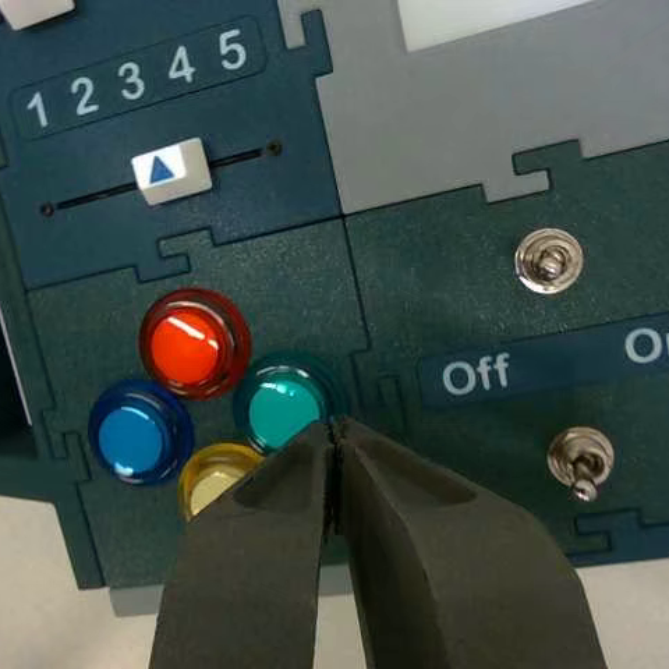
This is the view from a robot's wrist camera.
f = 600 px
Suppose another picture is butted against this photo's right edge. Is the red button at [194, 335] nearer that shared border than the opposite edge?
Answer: No.
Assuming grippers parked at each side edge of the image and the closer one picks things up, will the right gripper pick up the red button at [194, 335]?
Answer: No.
